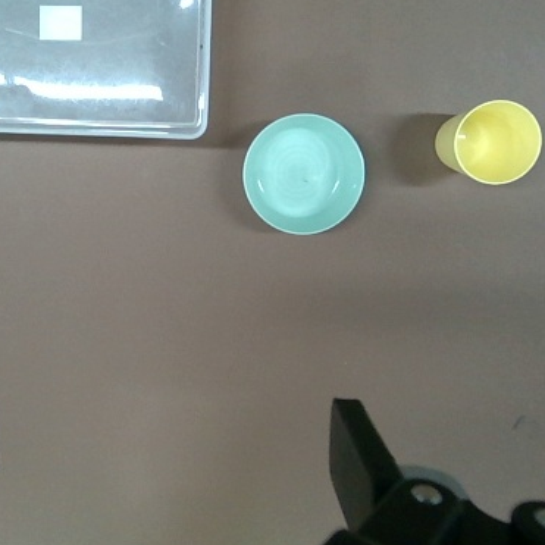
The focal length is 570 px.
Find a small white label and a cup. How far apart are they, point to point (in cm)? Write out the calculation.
Small white label: pixel (62, 21), depth ≈ 60.1 cm
Cup: pixel (492, 144), depth ≈ 57.7 cm
Offset across the image ≈ 46.4 cm
Depth offset = 60.1 - 57.7 = 2.4 cm
Total distance = √(offset across the image² + depth offset²) = √(46.4² + 2.4²) = 46.5 cm
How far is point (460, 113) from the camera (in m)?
0.59
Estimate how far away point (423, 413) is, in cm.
63.4
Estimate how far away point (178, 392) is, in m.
0.65
